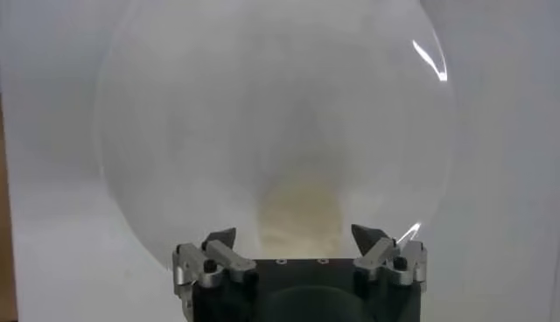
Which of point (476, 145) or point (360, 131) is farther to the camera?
point (476, 145)

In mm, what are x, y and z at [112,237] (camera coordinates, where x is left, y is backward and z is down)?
(144, -243, 62)

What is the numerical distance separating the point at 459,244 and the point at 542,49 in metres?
0.242

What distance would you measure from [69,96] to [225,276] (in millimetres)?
190

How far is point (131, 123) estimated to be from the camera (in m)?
0.223

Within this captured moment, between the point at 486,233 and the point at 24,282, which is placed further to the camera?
the point at 486,233

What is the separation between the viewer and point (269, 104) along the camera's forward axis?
0.258 metres

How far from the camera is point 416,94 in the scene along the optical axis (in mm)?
279

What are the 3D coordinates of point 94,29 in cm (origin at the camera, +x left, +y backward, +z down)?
(14.7, -22.3, -10.5)

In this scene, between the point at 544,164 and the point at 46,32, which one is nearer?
the point at 46,32

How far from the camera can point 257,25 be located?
0.244m

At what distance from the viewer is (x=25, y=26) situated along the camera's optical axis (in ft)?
0.697

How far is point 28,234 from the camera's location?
0.747 feet

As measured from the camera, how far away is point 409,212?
0.987 feet

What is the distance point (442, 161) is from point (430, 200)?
42 mm

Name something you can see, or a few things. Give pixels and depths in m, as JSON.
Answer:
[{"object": "baozi", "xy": [302, 211], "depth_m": 0.278}]

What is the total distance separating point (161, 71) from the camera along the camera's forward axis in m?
0.226

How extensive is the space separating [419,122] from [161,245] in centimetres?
26.5
